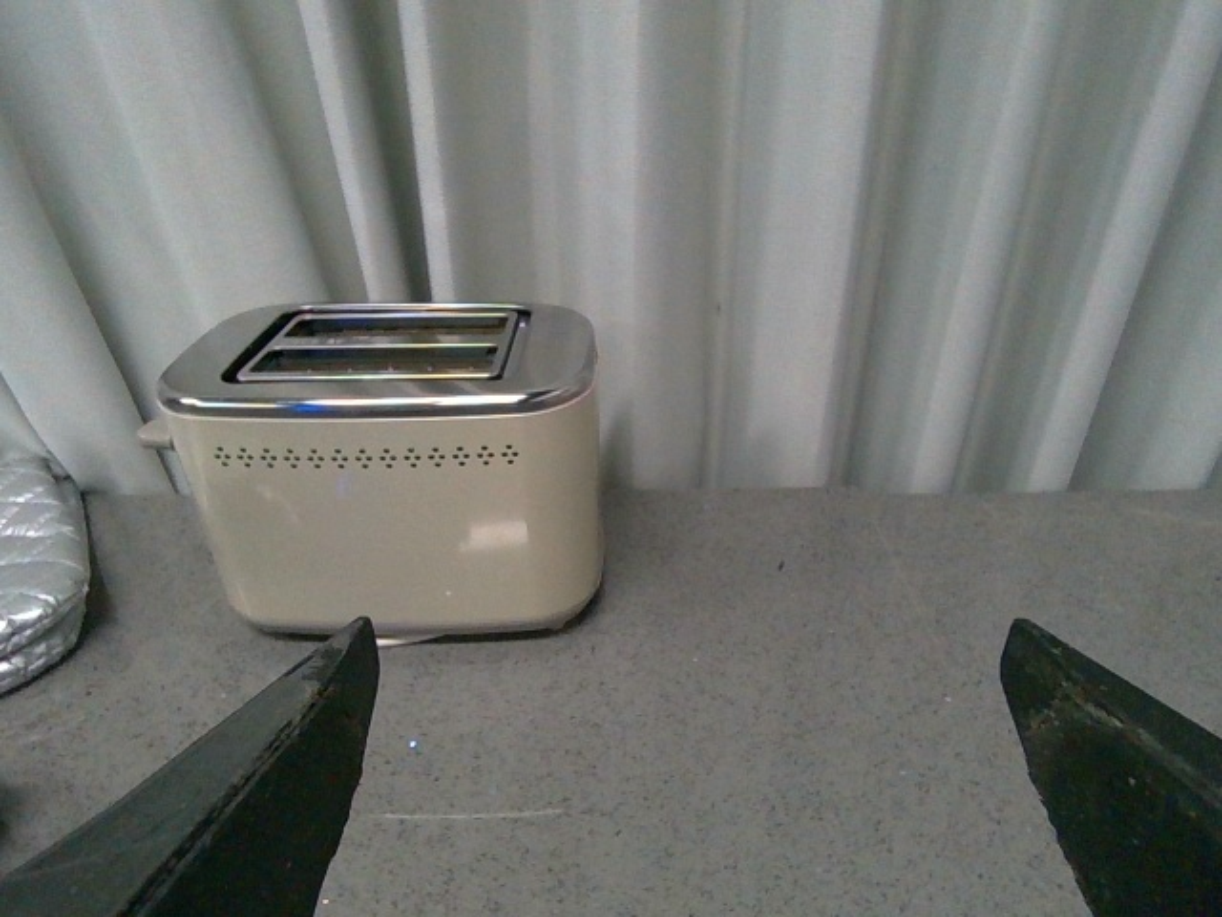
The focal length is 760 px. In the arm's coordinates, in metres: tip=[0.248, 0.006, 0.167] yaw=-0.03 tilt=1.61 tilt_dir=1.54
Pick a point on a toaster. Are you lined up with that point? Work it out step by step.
Toaster: pixel (392, 480)
Spot straight below the gripper: below the image
Error right in the image: about -0.135 m
Error up in the image: about 0.293 m
Image right, in the arm's axes = (cos(yaw), sin(yaw)) = (cos(-0.03), sin(-0.03)) = (1.000, -0.030)
Image up, in the arm's axes = (-sin(yaw), cos(yaw)) = (0.030, 1.000)
Move = error right * image right + error up * image up = -0.135 * (1.000, -0.030) + 0.293 * (0.030, 1.000) = (-0.126, 0.297) m
Goal = tip + move = (0.248, 0.006) + (-0.126, 0.297) = (0.122, 0.303) m
Length of the move = sqrt((-0.126)^2 + 0.297^2) = 0.323 m
Lined up (within 0.02 m)? 0.323 >= 0.02, so no
